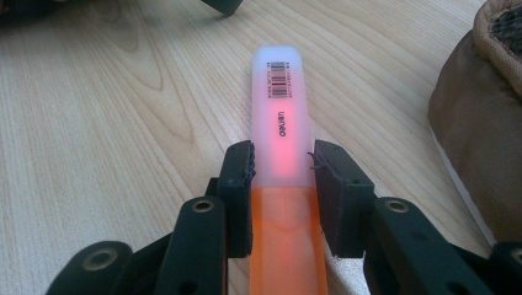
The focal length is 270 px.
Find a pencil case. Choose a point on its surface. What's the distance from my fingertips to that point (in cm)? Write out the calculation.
Where the fingertips would meet: at (281, 162), depth ≈ 11.2 cm
Pencil case: at (480, 123), depth ≈ 9.7 cm
Ahead = object depth − fingertip depth = 9.7 − 11.2 = -1.5 cm
Right of the fingertips ≈ 7.2 cm
Down from the fingertips ≈ -1.5 cm
Distance = √(ahead² + right² + down²) = √((-1.5)² + 7.2² + (-1.5)²) = 7.5 cm
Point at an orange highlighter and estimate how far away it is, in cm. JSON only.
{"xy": [280, 123], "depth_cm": 9.7}
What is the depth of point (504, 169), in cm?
8.9
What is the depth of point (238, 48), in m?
0.16
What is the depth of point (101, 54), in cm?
16.1
